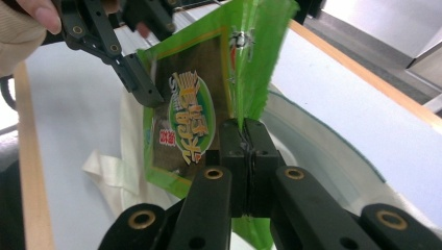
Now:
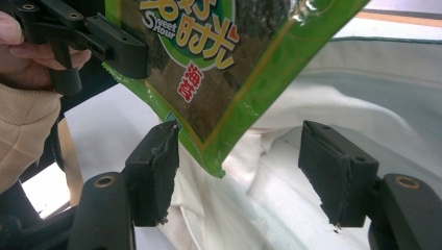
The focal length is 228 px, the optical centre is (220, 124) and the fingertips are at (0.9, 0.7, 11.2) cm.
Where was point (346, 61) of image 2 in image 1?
[275, 109]
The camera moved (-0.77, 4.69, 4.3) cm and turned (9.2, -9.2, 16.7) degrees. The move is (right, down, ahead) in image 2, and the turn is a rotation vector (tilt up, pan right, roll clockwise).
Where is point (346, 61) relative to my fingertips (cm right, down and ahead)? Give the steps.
In image 1: (275, 109)
Lens distortion: small
Corrected for the turn = (275, 109) rotated by (-9.2, 9.2, -16.7) degrees = (313, 124)
Disparity in y = 124 − 61 = 63 px
Pixels from centre = 124 − 124 = 0 px
Depth = (focal length × move down − pixels from centre × move ahead) / disparity = (228 × 4.69 − 0 × 4.3) / 63 = (1069.32 − 0) / 63 = 1069.32 / 63 = 17.0 cm
Right of the camera = (x − centre x) × depth / focal length = (346 − 220) × 17.0 / 228 = 9.4 cm
Down from the camera = (y − centre y) × depth / focal length = (61 − 124) × 17.0 / 228 = -4.7 cm
From the fingertips = (right, down, depth) − fingertips = (9.4, -4.7, 17.0) − (0.9, 0.7, 11.2) = (8.5, -5.4, 5.8) cm
Between the fingers? no
